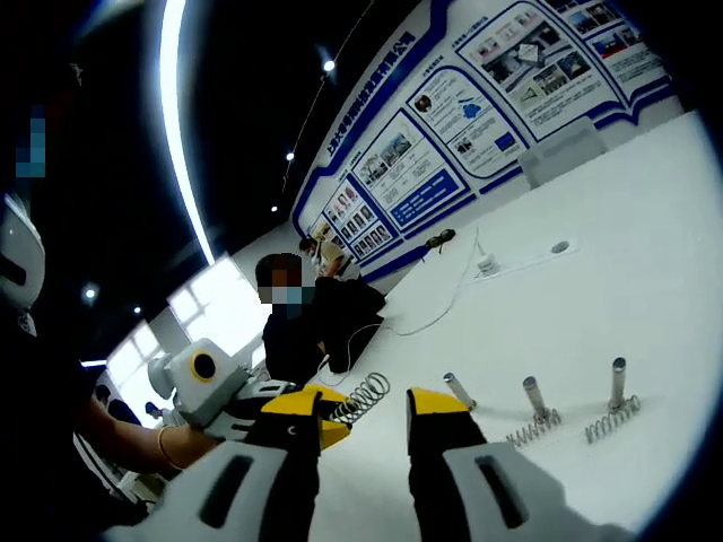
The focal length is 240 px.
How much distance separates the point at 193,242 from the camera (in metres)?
3.405

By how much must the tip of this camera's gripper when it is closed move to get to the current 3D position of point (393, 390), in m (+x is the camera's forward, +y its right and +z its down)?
(0.233, 0.042, 0.120)

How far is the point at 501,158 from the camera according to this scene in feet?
5.367

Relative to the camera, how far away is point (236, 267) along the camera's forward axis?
4297 mm

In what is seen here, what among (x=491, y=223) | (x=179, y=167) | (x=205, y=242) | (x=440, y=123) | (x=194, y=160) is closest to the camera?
(x=491, y=223)

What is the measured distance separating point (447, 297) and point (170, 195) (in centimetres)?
338.2

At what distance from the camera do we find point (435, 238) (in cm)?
108.0

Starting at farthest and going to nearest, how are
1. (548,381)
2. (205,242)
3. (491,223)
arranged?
(205,242) → (491,223) → (548,381)

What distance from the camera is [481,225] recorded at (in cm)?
88.2

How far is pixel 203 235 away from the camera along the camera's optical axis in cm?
281.3

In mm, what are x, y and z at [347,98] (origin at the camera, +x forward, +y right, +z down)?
(2180, -213, -2110)

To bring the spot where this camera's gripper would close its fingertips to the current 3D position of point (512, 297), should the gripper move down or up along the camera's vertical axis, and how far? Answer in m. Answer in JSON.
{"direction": "up", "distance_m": 0.031}

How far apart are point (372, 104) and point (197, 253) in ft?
12.973

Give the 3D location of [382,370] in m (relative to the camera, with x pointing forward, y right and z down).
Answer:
(0.445, 0.033, 0.181)

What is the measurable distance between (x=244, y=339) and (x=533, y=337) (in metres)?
4.700

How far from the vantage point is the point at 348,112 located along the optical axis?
91.22 inches

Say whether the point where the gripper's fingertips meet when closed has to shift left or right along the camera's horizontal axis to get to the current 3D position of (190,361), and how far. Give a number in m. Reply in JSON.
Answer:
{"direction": "left", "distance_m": 0.153}

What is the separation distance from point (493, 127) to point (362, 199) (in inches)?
78.77

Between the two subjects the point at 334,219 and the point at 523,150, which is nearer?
the point at 523,150

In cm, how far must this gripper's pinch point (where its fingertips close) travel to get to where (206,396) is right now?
14.7

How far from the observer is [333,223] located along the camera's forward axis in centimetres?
390.6

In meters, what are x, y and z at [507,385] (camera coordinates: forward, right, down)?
(0.210, 0.157, 0.118)

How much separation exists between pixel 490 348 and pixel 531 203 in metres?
0.649

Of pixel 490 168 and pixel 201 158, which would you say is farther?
pixel 201 158

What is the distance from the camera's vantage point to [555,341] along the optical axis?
202 mm

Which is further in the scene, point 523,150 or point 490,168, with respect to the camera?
point 490,168

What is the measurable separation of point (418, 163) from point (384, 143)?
1.514ft
